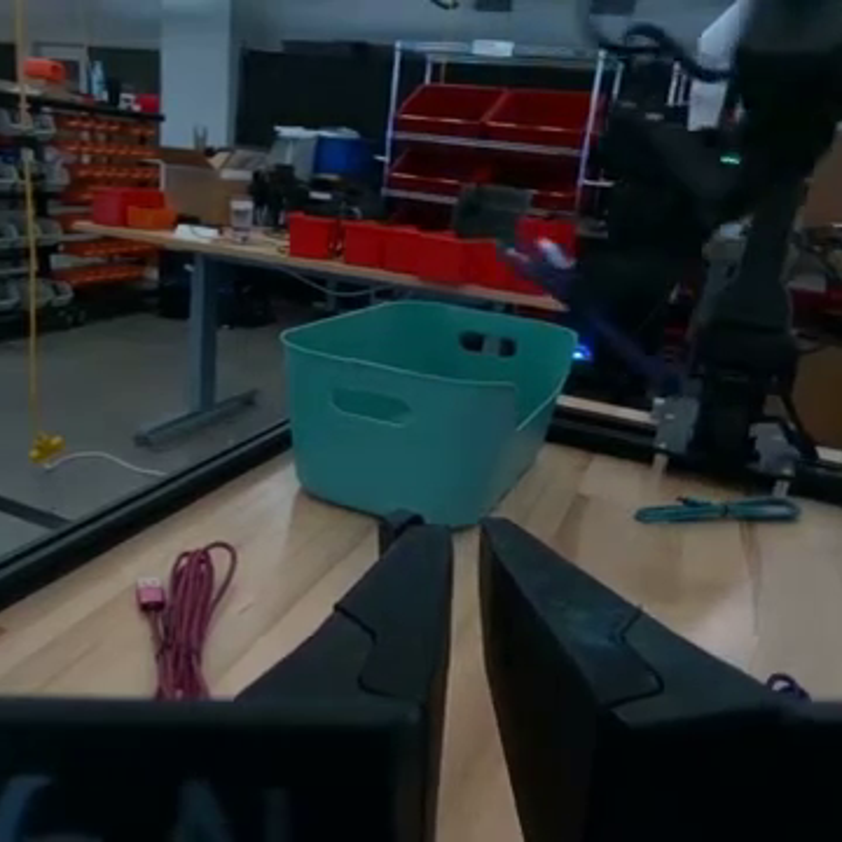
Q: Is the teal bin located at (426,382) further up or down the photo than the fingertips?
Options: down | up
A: up
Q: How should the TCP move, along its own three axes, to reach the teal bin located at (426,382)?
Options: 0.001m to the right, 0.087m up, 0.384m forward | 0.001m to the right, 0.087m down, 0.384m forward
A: 0.001m to the right, 0.087m down, 0.384m forward
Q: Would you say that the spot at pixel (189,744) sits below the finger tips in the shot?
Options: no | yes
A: yes
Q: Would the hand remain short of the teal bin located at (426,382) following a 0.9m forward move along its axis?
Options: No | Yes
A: No
